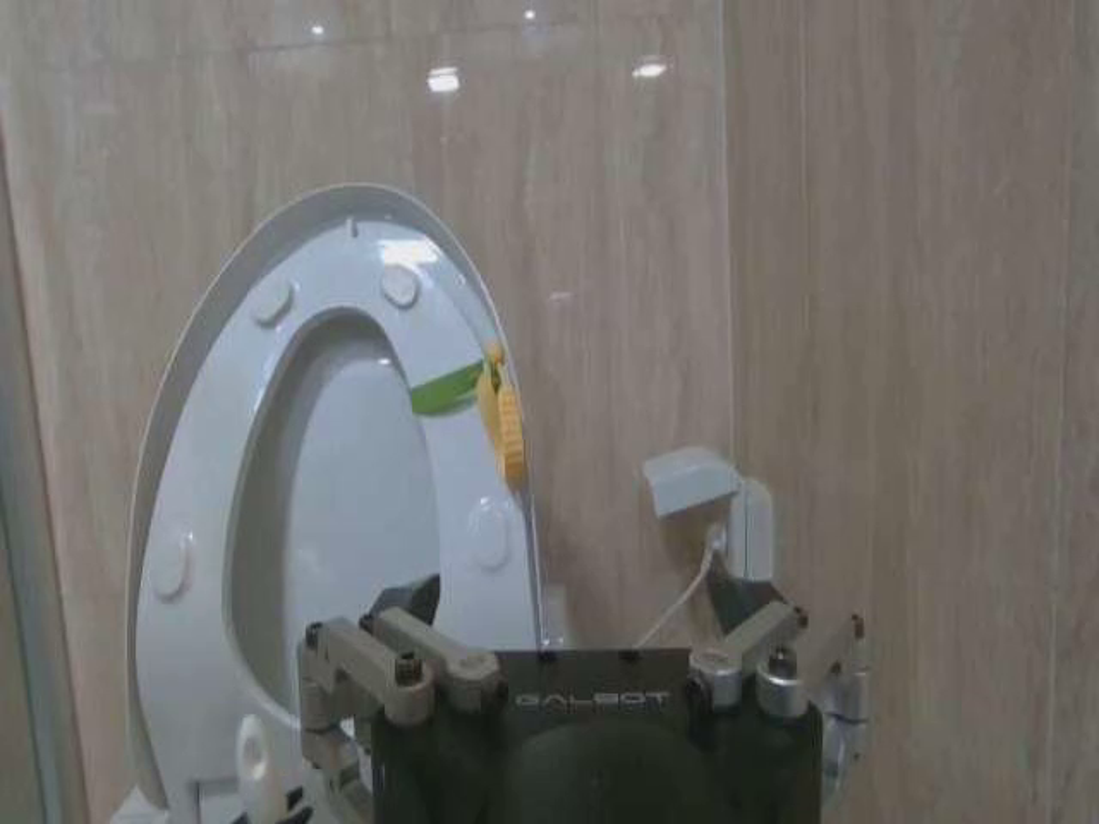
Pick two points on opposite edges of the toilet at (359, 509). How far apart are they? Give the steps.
Actual span ~ 36.5 cm
Endpoints: (135, 497), (533, 519)
Span in pixels = sqrt((533 - 135)**2 + (519 - 497)**2) = 399 px
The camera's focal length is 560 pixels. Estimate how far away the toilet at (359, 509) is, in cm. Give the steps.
Distance = focal length * actual span / span in pixels = 560 * 36.5 / 399 = 51.2 cm
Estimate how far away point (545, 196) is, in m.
0.79
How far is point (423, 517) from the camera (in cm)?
54.9
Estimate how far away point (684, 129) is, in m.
0.79
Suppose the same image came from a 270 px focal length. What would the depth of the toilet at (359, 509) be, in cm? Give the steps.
Distance = focal length * actual span / span in pixels = 270 * 36.5 / 399 = 24.7 cm
